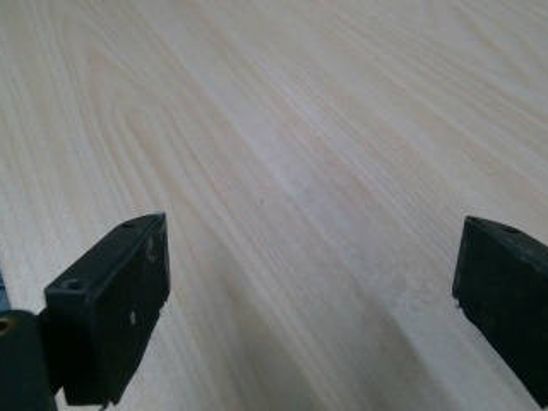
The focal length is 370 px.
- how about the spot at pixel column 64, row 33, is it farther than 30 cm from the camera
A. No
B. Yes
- A
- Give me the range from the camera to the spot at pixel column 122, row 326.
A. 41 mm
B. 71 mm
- B
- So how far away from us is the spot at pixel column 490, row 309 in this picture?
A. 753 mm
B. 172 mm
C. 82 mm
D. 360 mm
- C
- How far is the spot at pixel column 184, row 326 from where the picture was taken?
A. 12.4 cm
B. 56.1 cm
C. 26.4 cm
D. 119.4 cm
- A
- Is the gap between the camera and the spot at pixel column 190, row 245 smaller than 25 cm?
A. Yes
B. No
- A
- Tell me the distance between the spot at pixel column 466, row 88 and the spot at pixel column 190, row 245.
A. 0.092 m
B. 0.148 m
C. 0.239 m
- B
